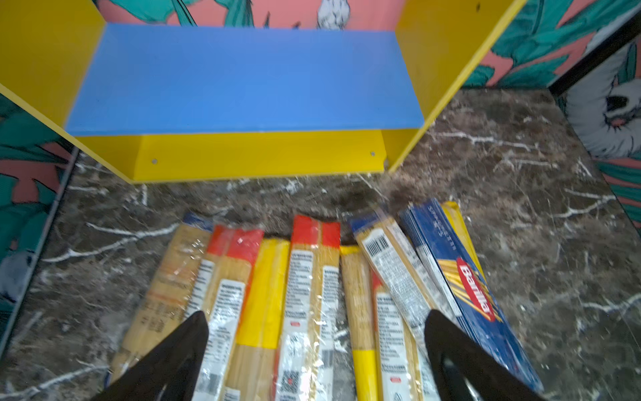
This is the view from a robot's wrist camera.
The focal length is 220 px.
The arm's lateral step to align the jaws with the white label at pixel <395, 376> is 104 mm to the right.
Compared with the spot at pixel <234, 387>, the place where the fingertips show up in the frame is higher.
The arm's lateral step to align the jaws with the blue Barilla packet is 196 mm to the right.
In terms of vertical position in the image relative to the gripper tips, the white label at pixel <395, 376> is further down.
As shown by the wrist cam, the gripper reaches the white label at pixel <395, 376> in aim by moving down.
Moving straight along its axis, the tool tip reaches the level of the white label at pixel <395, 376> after 96 mm.
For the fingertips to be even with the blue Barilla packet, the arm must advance 201 mm.
